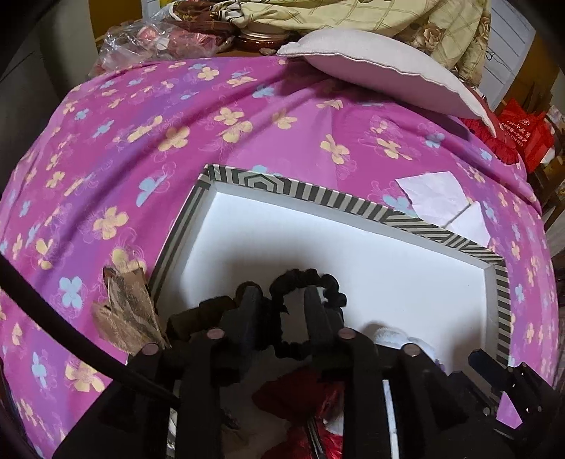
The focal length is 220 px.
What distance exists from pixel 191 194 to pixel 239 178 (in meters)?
0.041

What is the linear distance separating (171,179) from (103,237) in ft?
0.297

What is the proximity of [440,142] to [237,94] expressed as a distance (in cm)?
33.0

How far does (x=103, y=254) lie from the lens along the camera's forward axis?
0.151 meters

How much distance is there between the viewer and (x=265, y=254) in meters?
0.165

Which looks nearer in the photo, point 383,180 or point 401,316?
point 401,316

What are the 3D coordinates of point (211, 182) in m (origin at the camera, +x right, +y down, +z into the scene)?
(-0.059, -0.045, 0.169)

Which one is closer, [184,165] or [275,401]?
[275,401]

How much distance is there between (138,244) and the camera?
153 mm

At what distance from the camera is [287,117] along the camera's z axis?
0.244 metres

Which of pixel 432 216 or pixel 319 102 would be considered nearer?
pixel 432 216

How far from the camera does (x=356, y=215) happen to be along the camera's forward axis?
16.9 cm

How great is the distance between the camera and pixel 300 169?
207mm

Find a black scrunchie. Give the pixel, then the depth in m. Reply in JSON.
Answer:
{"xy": [307, 277], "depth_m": 0.149}

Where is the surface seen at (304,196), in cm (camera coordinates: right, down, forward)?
(1.7, -3.1, 16.5)

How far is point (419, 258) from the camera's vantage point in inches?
6.97

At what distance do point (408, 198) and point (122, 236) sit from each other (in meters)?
0.287

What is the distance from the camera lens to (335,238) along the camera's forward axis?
0.177 metres
